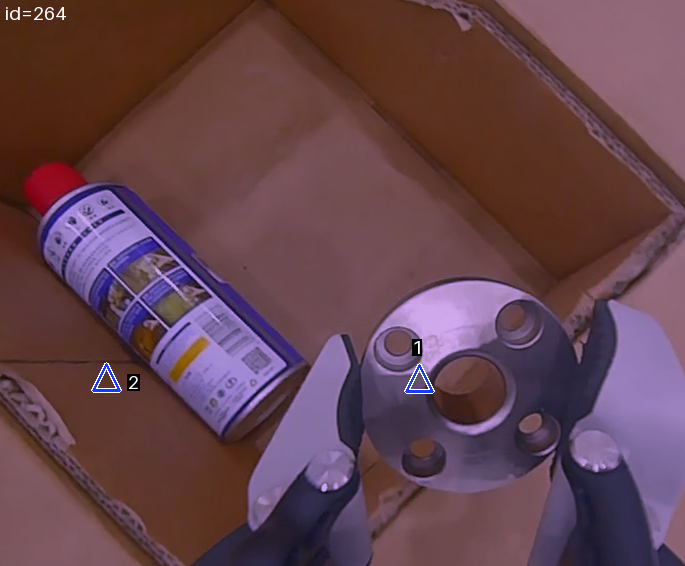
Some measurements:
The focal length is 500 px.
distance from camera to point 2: 260 millimeters.
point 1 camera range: 111 millimeters.
